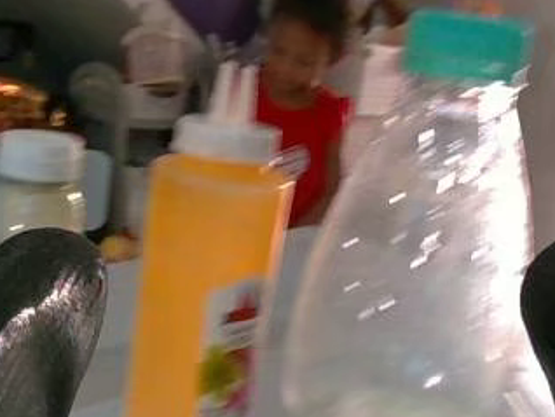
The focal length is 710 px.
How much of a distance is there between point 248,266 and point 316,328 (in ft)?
0.244

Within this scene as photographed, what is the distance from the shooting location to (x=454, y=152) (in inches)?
7.20

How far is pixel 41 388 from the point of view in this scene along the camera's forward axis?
0.248 feet

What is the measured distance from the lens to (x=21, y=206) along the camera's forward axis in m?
0.338

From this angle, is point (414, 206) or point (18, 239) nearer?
point (18, 239)

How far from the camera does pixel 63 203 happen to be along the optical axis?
34.6 cm

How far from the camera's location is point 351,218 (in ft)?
0.631

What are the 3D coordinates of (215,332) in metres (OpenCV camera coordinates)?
(-0.023, 0.046, 0.262)

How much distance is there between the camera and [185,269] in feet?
0.857

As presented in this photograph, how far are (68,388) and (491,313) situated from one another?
12.7cm

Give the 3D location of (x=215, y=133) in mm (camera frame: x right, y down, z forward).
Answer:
(-23, -27, 259)

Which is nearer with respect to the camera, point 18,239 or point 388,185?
point 18,239

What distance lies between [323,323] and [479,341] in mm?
40

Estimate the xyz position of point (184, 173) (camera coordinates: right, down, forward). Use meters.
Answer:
(-0.034, -0.013, 0.258)

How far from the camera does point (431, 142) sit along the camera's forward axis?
0.606 feet

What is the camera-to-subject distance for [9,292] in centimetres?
7.6

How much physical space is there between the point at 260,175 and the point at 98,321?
17.1 cm

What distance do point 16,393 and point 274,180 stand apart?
0.650ft

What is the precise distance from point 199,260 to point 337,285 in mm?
83

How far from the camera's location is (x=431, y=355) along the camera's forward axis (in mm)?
182
